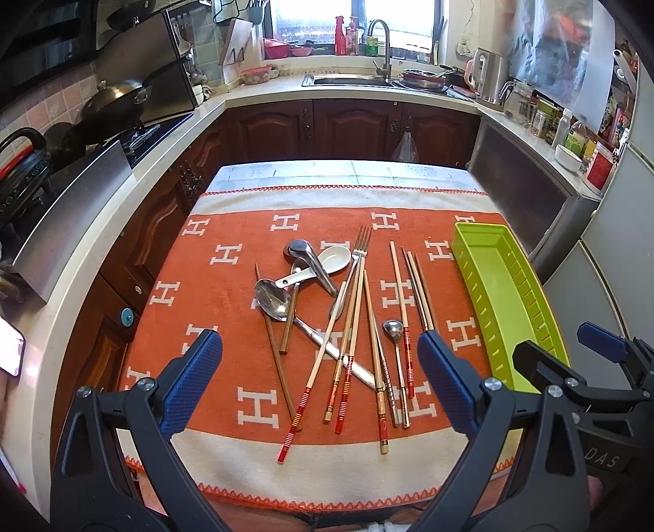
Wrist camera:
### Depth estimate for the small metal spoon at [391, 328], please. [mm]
The depth is 292 mm.

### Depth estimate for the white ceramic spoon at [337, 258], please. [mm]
The depth is 363 mm.

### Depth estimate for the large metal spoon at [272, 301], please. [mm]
The depth is 309 mm.

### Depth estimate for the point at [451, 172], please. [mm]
The depth is 567 mm.

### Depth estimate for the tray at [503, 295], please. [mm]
The depth is 314 mm.

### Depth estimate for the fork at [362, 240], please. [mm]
The depth is 397 mm.

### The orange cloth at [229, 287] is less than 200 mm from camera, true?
No.

